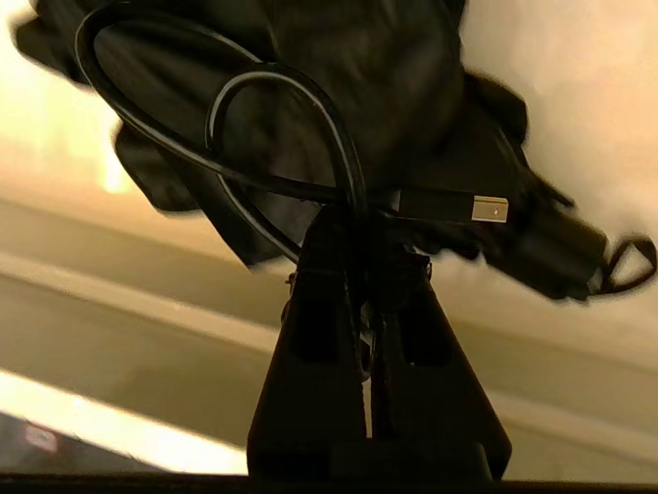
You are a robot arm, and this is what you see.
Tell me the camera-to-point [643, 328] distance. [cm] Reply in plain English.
Around 23.4 cm.

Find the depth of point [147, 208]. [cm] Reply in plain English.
Estimated at 25.7 cm.

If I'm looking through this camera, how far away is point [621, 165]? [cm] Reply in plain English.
About 21.4 cm from the camera.

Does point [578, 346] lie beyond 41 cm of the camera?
nope

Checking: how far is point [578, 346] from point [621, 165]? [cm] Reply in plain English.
It's about 9.6 cm.

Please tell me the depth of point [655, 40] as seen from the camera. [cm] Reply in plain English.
Estimated at 19.7 cm.

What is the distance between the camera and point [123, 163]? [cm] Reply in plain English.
Around 20.6 cm.

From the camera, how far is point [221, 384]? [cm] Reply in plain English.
Roughly 18.0 cm.

